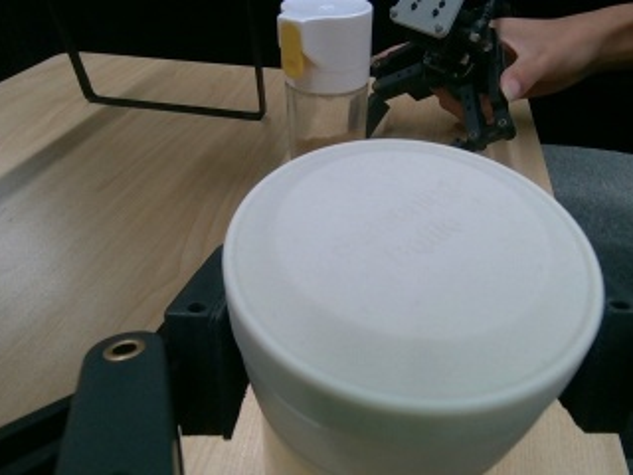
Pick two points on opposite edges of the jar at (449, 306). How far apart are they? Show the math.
Real size ~ 5.9 cm
Edges: (230, 306), (604, 306)
Size in pixels = 604 - 230 = 374 px
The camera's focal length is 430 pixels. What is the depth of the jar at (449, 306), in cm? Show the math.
Depth = focal length * real size / size in pixels = 430 * 5.9 / 374 = 6.8 cm
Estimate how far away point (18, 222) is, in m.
0.287
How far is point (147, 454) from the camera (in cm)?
4.9
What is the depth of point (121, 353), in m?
0.069
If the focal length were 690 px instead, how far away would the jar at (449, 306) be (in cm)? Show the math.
Depth = focal length * real size / size in pixels = 690 * 5.9 / 374 = 10.9 cm
